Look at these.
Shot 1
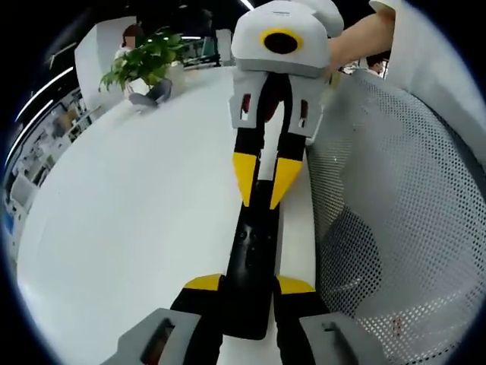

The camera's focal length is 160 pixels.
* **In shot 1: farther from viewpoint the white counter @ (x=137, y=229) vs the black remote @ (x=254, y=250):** The white counter.
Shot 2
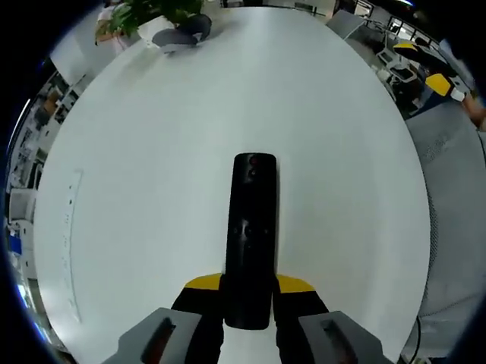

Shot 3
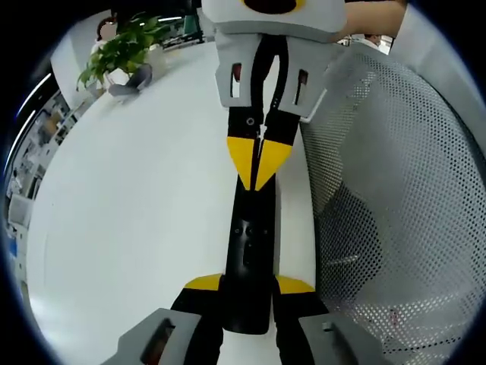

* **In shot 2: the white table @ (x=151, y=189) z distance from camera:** 147 millimetres.
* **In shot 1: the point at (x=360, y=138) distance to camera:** 170 millimetres.
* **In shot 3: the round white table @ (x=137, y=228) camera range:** 149 millimetres.
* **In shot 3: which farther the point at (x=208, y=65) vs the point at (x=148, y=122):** The point at (x=208, y=65).
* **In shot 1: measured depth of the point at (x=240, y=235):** 142 millimetres.
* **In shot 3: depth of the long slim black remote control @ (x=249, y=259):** 121 millimetres.
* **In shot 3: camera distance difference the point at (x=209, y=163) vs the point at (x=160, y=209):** 26 millimetres.
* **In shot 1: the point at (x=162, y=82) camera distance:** 408 millimetres.
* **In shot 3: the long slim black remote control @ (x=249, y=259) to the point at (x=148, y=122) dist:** 303 millimetres.
